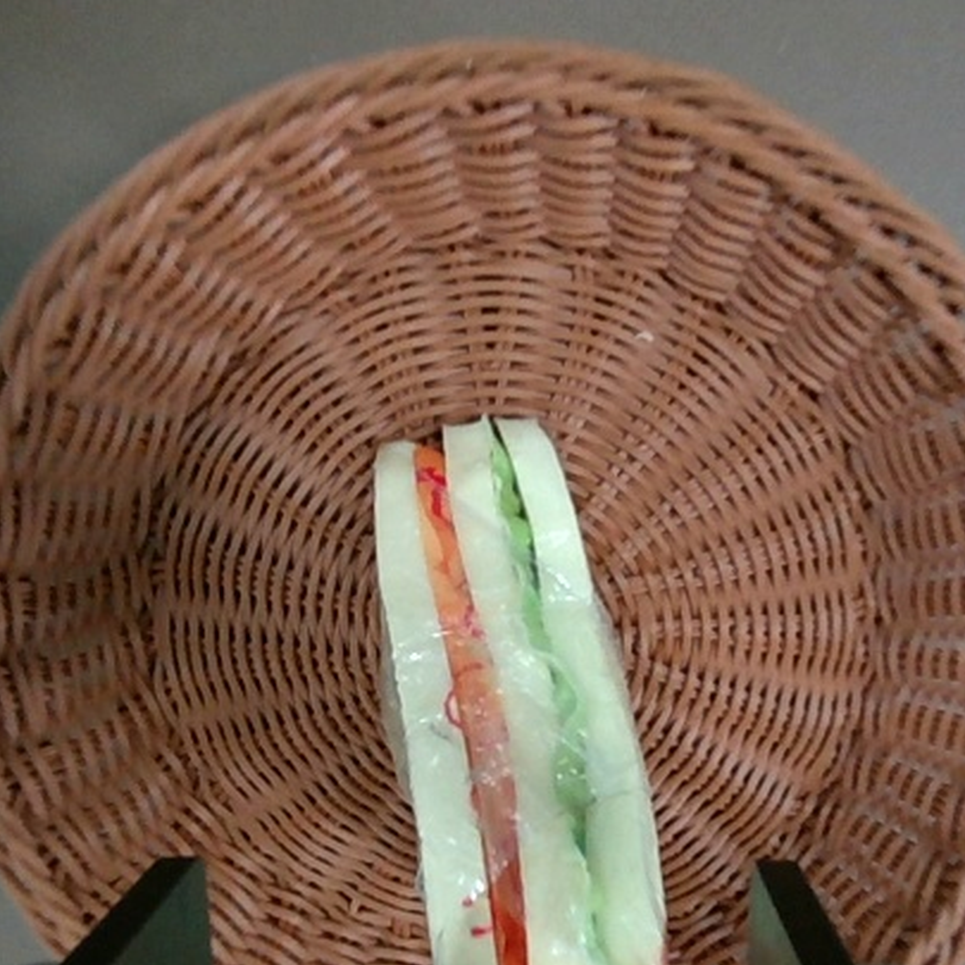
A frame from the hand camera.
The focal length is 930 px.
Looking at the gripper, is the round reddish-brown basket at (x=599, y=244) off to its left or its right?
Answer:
I'd say right.
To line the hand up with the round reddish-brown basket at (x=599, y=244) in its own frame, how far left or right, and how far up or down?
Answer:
You'd move 2.5 centimetres right and 12.8 centimetres up.
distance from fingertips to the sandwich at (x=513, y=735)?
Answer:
My estimate: 3.9 centimetres.
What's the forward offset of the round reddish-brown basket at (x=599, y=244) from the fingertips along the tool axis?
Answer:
The round reddish-brown basket at (x=599, y=244): 11.2 centimetres.
